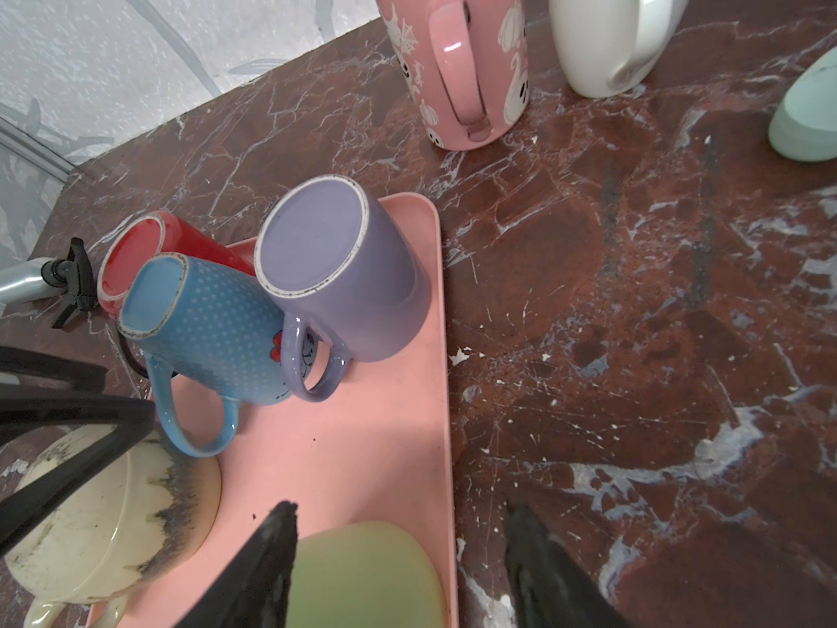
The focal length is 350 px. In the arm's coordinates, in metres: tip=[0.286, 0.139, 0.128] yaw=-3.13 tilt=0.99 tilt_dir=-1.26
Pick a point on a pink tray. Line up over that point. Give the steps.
Pink tray: pixel (354, 454)
Spot straight below the gripper: (482, 508)
Gap right in the picture ~ -0.078 m
Gap up in the picture ~ 0.030 m
Picture right, in the arm's axes = (cos(yaw), sin(yaw)) = (cos(-3.13), sin(-3.13)) = (-1.000, -0.012)
Picture up, in the arm's axes = (-sin(yaw), cos(yaw)) = (0.012, -1.000)
Move = gap right * picture right + gap up * picture up = -0.078 * (-1.000, -0.012) + 0.030 * (0.012, -1.000) = (0.078, -0.029) m
Target = tip + move = (0.286, 0.139) + (0.078, -0.029) = (0.364, 0.110) m
Length of the move = sqrt(0.078**2 + (-0.029)**2) = 0.083 m
Already lined up (within 0.02 m)? 0.083 >= 0.02, so no
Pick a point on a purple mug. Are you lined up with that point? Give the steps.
Purple mug: pixel (341, 271)
Spot straight below the gripper: (482, 508)
Gap right in the picture ~ -0.038 m
Gap up in the picture ~ 0.098 m
Picture right, in the arm's axes = (cos(yaw), sin(yaw)) = (cos(-3.13), sin(-3.13)) = (-1.000, -0.012)
Picture up, in the arm's axes = (-sin(yaw), cos(yaw)) = (0.012, -1.000)
Move = gap right * picture right + gap up * picture up = -0.038 * (-1.000, -0.012) + 0.098 * (0.012, -1.000) = (0.039, -0.098) m
Target = tip + move = (0.286, 0.139) + (0.039, -0.098) = (0.325, 0.041) m
Length of the move = sqrt(0.039**2 + (-0.098)**2) = 0.105 m
Lined up (within 0.02 m)? 0.105 >= 0.02, so no
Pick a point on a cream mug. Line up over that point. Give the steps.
Cream mug: pixel (132, 524)
Spot straight below the gripper: (482, 508)
Gap right in the picture ~ -0.182 m
Gap up in the picture ~ -0.005 m
Picture right, in the arm's axes = (cos(yaw), sin(yaw)) = (cos(-3.13), sin(-3.13)) = (-1.000, -0.012)
Picture up, in the arm's axes = (-sin(yaw), cos(yaw)) = (0.012, -1.000)
Move = gap right * picture right + gap up * picture up = -0.182 * (-1.000, -0.012) + (-0.005) * (0.012, -1.000) = (0.182, 0.007) m
Target = tip + move = (0.286, 0.139) + (0.182, 0.007) = (0.468, 0.146) m
Length of the move = sqrt(0.182**2 + 0.007**2) = 0.182 m
Already lined up (within 0.02 m)? 0.182 >= 0.02, so no
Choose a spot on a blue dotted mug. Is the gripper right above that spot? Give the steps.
Blue dotted mug: pixel (201, 319)
Spot straight below the gripper: (482, 508)
Gap right in the picture ~ -0.126 m
Gap up in the picture ~ 0.090 m
Picture right, in the arm's axes = (cos(yaw), sin(yaw)) = (cos(-3.13), sin(-3.13)) = (-1.000, -0.012)
Picture up, in the arm's axes = (-sin(yaw), cos(yaw)) = (0.012, -1.000)
Move = gap right * picture right + gap up * picture up = -0.126 * (-1.000, -0.012) + 0.090 * (0.012, -1.000) = (0.127, -0.088) m
Target = tip + move = (0.286, 0.139) + (0.127, -0.088) = (0.413, 0.051) m
Length of the move = sqrt(0.127**2 + (-0.088)**2) = 0.155 m
Lined up (within 0.02 m)? 0.155 >= 0.02, so no
